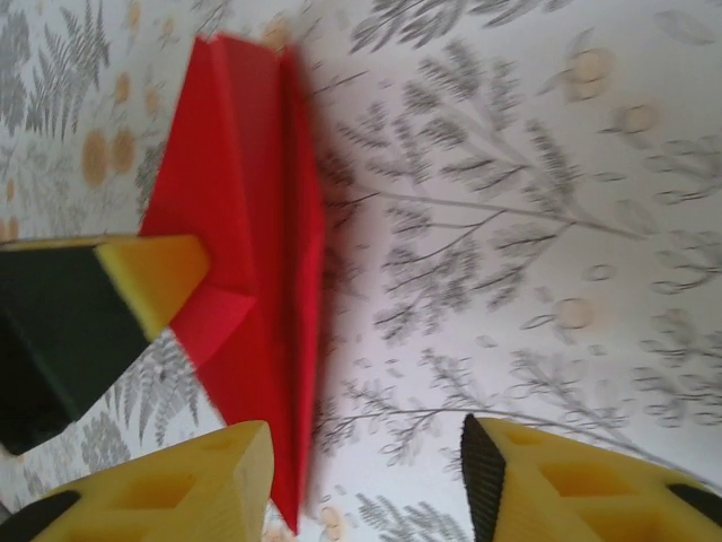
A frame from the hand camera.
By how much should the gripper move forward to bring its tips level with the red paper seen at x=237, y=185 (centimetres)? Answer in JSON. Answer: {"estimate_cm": 8.6}
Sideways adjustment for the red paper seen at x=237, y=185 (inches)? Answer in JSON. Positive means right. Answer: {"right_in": -1.8}
